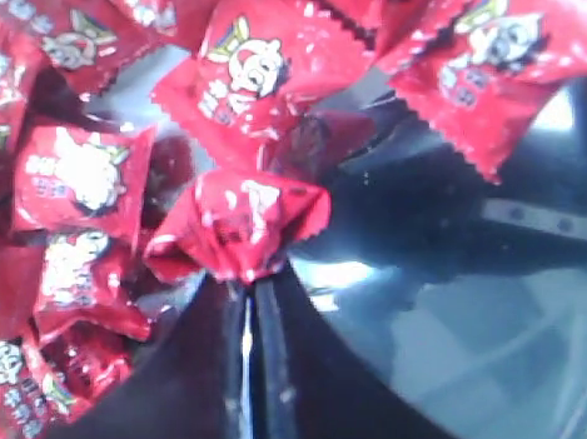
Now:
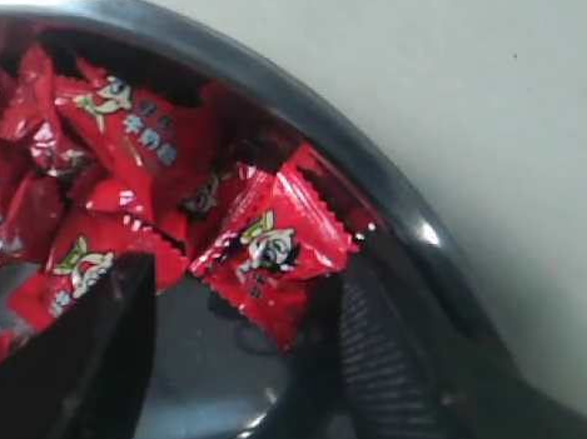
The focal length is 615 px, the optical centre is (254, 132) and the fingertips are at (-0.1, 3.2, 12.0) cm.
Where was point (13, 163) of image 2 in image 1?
out of view
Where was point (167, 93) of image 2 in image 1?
out of view
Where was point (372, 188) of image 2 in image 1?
out of view
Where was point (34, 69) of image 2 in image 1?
out of view
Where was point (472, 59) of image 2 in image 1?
out of view
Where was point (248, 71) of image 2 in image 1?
out of view
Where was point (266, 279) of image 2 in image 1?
[487, 81]
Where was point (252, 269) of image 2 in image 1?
[471, 65]
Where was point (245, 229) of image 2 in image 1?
[462, 17]
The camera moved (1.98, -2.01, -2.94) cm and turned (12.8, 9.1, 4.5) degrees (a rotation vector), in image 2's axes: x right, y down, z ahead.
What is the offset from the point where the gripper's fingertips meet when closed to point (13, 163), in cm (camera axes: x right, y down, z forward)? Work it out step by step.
Same point in image 1: out of view, so can't triangulate
Depth by eye ≈ 14.6 cm
Right of the camera = (x - centre x) · depth / focal length = (13 - 254) · 14.6 / 615 = -5.7 cm
Down from the camera = (y - centre y) · depth / focal length = (163 - 132) · 14.6 / 615 = 0.7 cm
Offset = (right, down, depth) - fingertips = (-5.7, 0.7, 14.6) - (-0.1, 3.2, 12.0) = (-5.6, -2.5, 2.6) cm
Between the fingers? no
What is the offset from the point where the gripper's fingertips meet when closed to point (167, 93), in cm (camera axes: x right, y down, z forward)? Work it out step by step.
Same point in image 1: out of view, so can't triangulate
Depth by eye ≈ 13.7 cm
Right of the camera = (x - centre x) · depth / focal length = (167 - 254) · 13.7 / 615 = -1.9 cm
Down from the camera = (y - centre y) · depth / focal length = (93 - 132) · 13.7 / 615 = -0.9 cm
Offset = (right, down, depth) - fingertips = (-1.9, -0.9, 13.7) - (-0.1, 3.2, 12.0) = (-1.8, -4.1, 1.7) cm
Between the fingers? no
